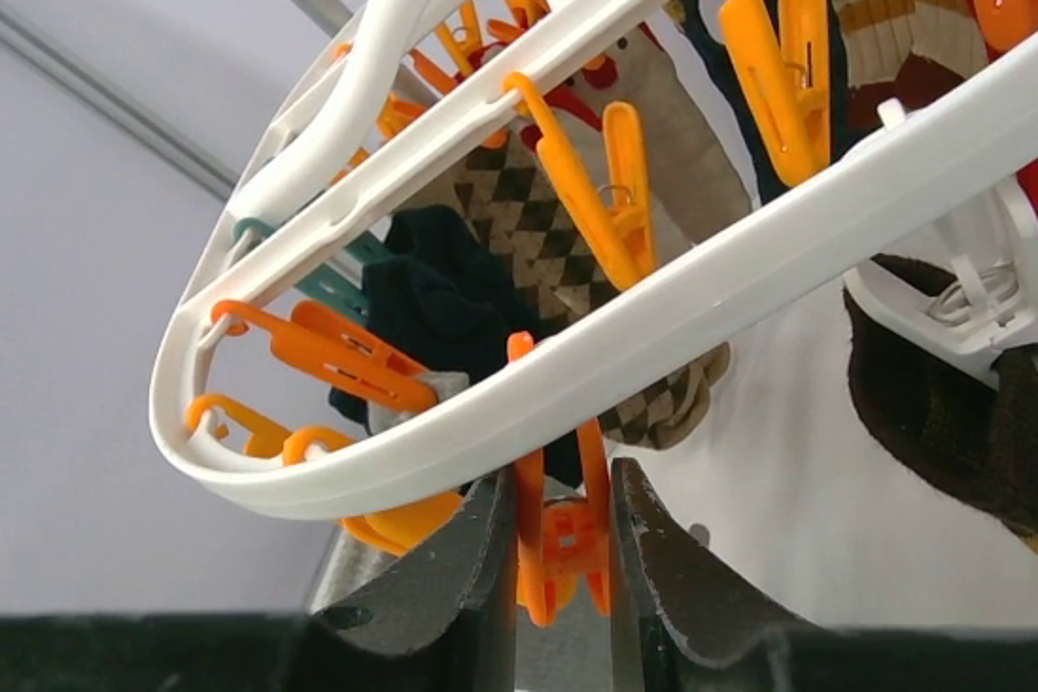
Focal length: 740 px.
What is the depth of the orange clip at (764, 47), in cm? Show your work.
True size ≈ 2.8 cm
Endpoints: (731, 57), (827, 30)
Size in the image = √((827 − 731)² + (57 − 30)²) = 100 px
Depth = focal length × true size ÷ size in the image = 740 × 2.8 ÷ 100 = 20.7 cm
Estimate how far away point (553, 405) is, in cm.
11.7
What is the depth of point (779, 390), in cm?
57.5
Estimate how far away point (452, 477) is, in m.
0.128
